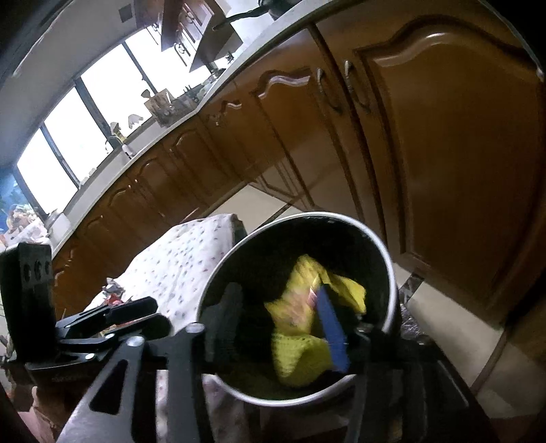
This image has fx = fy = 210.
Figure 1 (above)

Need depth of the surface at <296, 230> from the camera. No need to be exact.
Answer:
0.25 m
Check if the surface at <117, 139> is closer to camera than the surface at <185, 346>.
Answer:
no
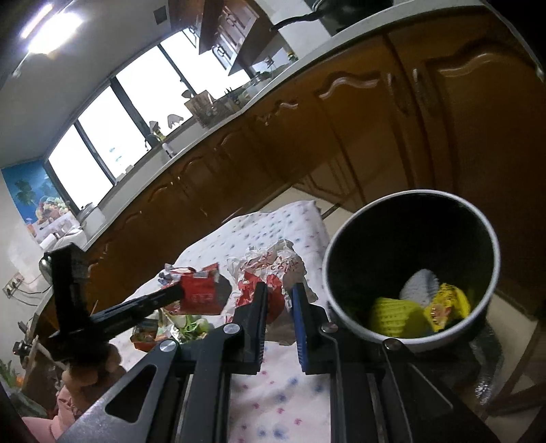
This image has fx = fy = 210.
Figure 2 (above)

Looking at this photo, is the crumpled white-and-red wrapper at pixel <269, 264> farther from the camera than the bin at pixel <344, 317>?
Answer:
no
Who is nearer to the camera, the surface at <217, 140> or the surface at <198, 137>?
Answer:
the surface at <217, 140>
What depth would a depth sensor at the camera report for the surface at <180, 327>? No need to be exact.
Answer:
0.28 m
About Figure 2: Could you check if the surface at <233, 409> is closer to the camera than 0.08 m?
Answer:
no
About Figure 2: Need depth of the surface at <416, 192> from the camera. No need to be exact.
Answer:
0.23 m
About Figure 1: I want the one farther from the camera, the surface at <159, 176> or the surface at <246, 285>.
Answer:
the surface at <159, 176>
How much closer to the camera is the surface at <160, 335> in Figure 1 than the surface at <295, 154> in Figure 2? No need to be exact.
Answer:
1.05 m
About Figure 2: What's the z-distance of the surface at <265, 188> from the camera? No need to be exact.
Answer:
1.71 m
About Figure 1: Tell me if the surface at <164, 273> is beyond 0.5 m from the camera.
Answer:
no
